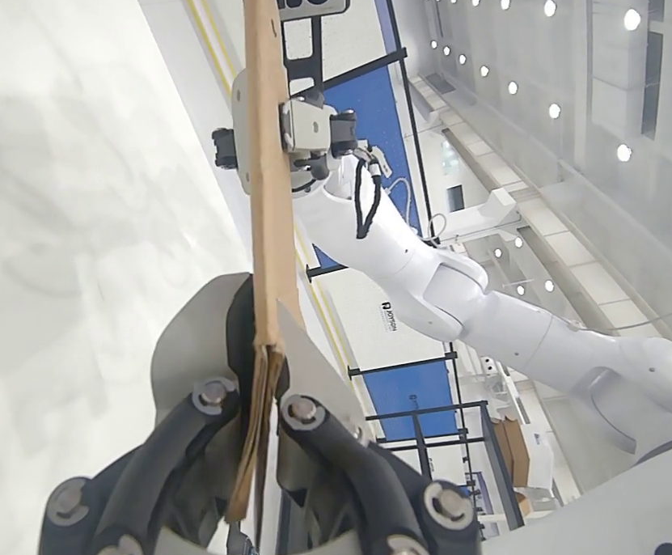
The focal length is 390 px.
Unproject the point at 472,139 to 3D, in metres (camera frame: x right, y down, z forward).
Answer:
(2.085, -2.124, 6.571)

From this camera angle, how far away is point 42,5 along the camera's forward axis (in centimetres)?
28.8

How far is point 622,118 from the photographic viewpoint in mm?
4555

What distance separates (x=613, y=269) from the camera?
5.081 meters

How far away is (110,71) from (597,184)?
582.4 centimetres

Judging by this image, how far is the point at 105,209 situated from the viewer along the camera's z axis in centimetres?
31.6

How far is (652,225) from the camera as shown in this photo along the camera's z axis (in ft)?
14.925

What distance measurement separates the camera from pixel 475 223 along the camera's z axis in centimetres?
604.6

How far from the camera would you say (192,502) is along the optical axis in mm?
73

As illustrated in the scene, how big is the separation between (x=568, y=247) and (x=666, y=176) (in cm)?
138.9

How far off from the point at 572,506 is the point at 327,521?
474 millimetres

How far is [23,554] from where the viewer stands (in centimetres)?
17.1

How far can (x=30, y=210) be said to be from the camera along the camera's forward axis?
235mm

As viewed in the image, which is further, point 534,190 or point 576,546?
point 534,190

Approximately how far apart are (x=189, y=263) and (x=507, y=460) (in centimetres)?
187.3

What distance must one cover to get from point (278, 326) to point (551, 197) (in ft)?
21.121

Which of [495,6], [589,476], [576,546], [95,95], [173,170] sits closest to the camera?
[95,95]

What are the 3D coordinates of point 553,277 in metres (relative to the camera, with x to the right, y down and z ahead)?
(2.838, 0.017, 5.621)

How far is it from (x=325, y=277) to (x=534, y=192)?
382.0 centimetres

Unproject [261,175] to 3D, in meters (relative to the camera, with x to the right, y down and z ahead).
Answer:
(-0.020, -0.027, 0.104)

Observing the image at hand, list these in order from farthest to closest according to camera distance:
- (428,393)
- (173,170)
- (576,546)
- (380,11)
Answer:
1. (428,393)
2. (380,11)
3. (173,170)
4. (576,546)

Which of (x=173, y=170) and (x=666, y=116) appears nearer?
(x=173, y=170)

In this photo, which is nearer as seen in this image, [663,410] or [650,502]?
[650,502]
